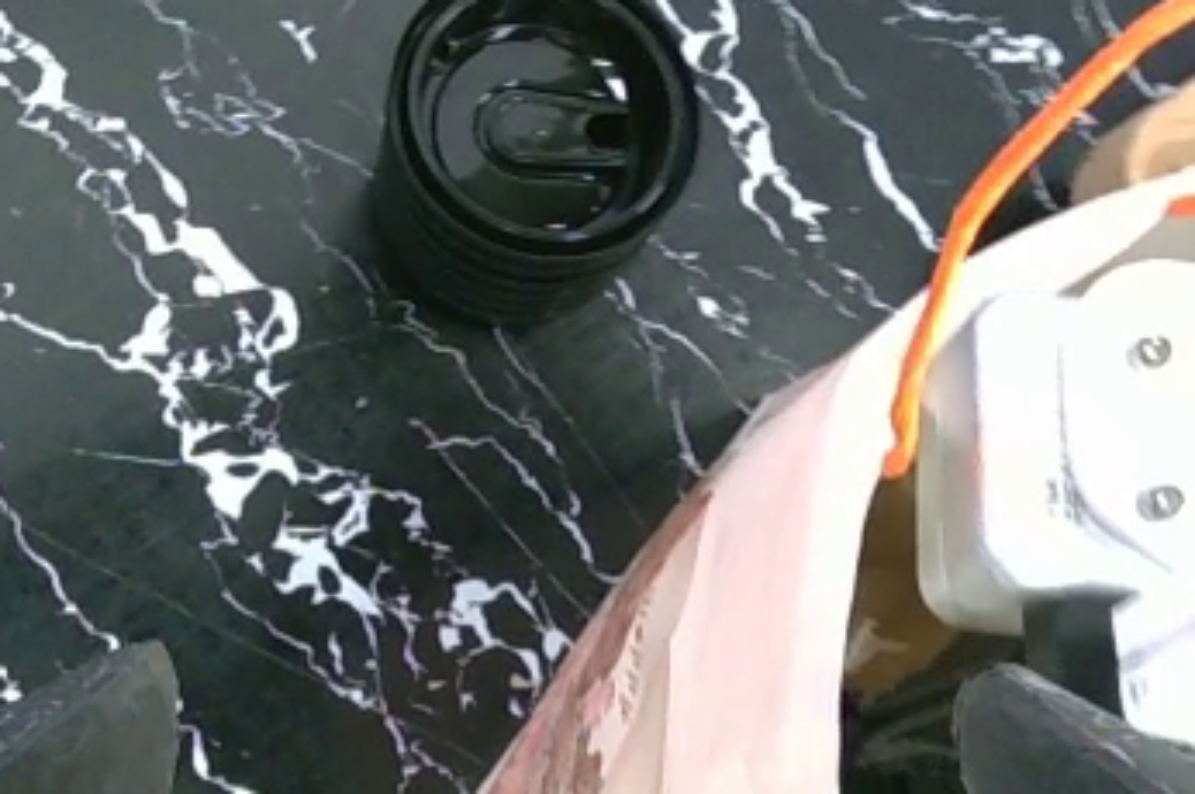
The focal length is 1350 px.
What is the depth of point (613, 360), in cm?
46.0
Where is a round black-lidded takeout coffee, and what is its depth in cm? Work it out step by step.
Position in the image: (537, 150)
Edges: (387, 107), (682, 181)
Apparent size = √((682 − 387)² + (181 − 107)²) = 304 px
True size ≈ 8.6 cm
Distance = focal length × true size ÷ apparent size = 1350 × 8.6 ÷ 304 = 38.2 cm
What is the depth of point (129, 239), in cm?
41.7
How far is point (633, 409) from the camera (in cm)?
45.9
